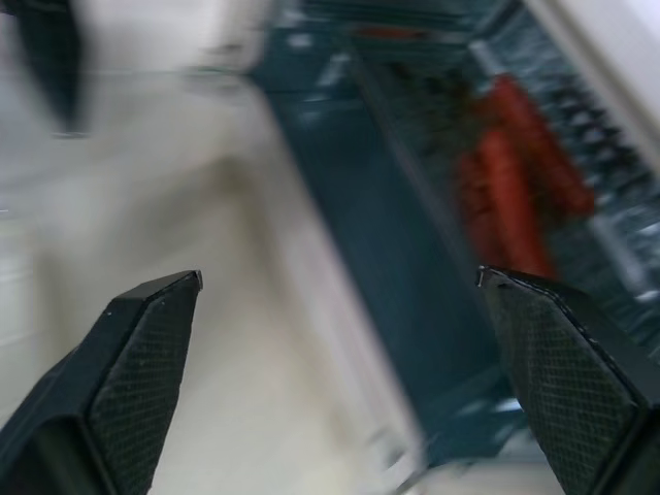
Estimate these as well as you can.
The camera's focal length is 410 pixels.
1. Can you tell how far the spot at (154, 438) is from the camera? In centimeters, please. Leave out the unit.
7.3
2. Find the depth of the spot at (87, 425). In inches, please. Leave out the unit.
2.2
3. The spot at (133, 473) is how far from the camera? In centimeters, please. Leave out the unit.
6.6
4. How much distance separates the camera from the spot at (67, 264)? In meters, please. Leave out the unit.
0.207
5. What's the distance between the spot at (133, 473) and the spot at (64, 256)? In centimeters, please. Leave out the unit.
17.9
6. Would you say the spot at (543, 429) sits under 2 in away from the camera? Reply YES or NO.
NO
